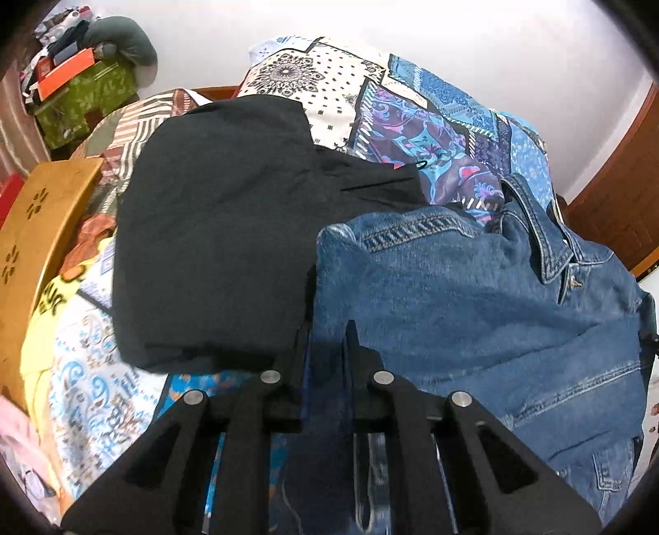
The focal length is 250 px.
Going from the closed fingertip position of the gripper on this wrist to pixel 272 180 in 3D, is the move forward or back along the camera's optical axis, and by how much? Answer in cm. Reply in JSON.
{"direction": "forward", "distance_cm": 5.0}

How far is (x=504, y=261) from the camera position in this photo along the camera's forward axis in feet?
0.495

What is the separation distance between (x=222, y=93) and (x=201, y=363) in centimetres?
63.2

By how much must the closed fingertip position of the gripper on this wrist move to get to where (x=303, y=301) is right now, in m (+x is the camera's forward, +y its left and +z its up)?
(0.001, 0.014, 0.016)

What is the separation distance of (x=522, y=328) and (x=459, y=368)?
0.217 feet

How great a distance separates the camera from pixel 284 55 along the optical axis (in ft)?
0.873

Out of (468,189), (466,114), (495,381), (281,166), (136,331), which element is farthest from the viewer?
(466,114)

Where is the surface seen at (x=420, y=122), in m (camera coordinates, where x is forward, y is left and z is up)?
(0.308, -0.130, 0.206)

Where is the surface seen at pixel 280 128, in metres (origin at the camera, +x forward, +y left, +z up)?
(0.205, 0.046, 0.126)

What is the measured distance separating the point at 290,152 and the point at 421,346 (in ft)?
0.590

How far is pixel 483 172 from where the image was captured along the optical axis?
24.4cm

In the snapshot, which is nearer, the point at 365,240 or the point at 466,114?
the point at 365,240

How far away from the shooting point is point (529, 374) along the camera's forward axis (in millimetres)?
134

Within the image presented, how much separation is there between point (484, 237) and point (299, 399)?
0.153 m

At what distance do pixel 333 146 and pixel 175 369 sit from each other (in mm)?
263

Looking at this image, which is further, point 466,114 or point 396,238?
point 466,114

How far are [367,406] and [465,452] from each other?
33 mm

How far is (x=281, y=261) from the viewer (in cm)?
13.6

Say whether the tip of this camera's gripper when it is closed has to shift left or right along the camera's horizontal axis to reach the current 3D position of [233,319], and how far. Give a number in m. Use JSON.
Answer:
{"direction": "left", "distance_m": 0.051}

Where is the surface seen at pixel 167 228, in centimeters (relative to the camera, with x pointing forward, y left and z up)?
(14.0, 10.7, 2.4)

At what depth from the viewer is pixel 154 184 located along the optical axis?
152 mm

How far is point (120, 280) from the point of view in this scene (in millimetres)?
126

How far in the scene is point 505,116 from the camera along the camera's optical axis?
0.438 m

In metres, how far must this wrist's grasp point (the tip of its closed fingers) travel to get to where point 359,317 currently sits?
0.018

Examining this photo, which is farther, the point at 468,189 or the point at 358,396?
the point at 468,189

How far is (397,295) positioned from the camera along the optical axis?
0.132 metres

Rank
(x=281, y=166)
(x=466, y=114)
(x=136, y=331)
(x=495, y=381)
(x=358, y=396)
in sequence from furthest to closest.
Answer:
1. (x=466, y=114)
2. (x=281, y=166)
3. (x=495, y=381)
4. (x=136, y=331)
5. (x=358, y=396)
